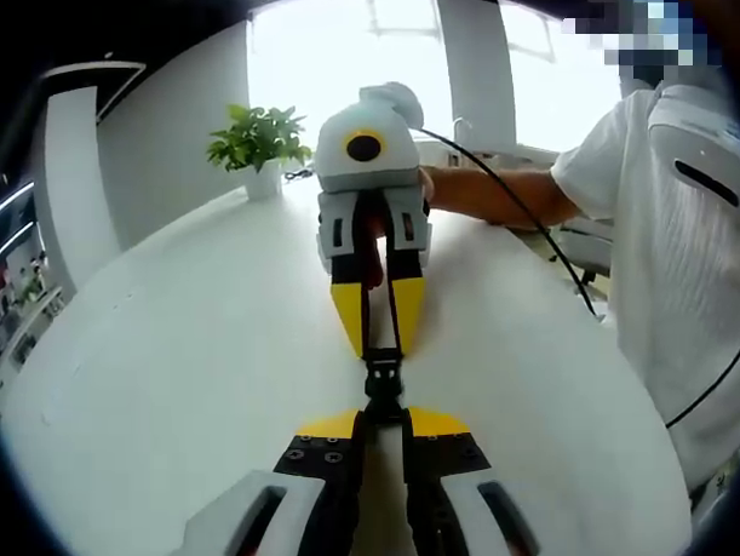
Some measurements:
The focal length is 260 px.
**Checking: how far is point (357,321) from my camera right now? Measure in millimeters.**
Approximately 160 mm.

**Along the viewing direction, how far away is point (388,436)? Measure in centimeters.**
Roughly 11.4 cm from the viewpoint.

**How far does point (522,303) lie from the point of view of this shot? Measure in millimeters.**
192 mm or so.

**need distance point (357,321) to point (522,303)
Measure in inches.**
They're about 5.6 in apart.

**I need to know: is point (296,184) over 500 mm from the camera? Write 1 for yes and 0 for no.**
1

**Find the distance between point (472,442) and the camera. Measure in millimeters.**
About 71 mm.

